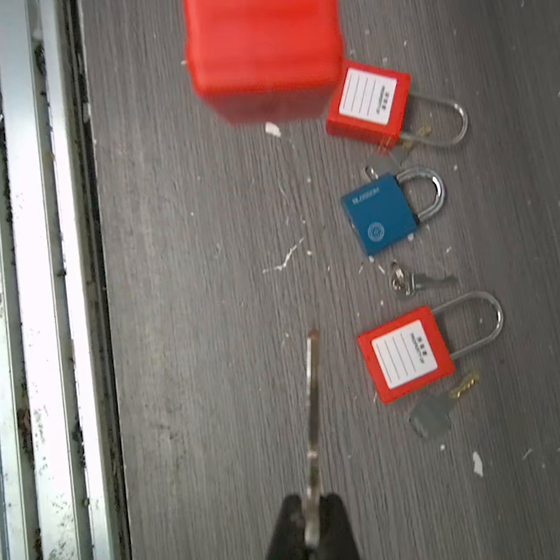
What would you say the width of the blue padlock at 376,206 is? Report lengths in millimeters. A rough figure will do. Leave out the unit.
37
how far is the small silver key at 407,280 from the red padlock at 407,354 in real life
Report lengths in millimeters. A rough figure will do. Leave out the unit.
45
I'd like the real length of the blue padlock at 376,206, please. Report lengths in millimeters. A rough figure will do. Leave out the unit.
64
